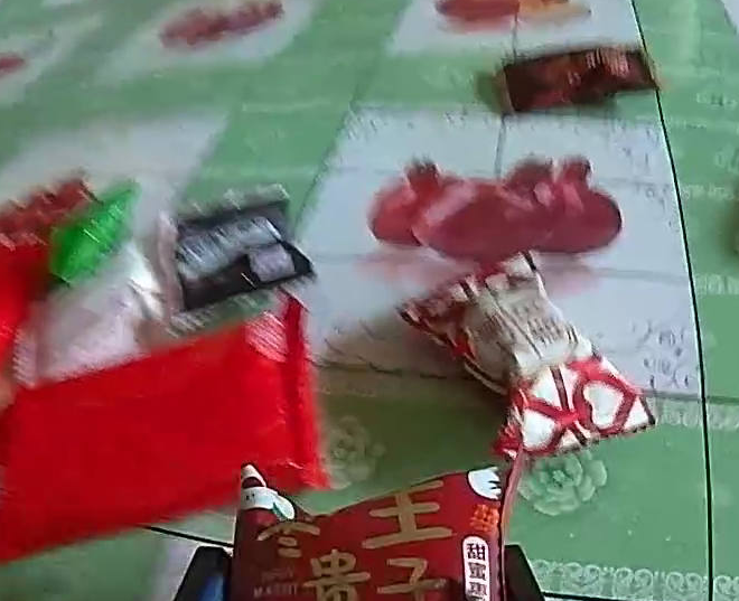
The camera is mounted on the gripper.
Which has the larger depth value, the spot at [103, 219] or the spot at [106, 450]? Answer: the spot at [103, 219]
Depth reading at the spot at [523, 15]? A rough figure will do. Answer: 363 millimeters
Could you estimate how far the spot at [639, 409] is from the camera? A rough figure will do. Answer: 161 millimeters
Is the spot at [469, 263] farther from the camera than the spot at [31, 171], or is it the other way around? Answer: the spot at [31, 171]
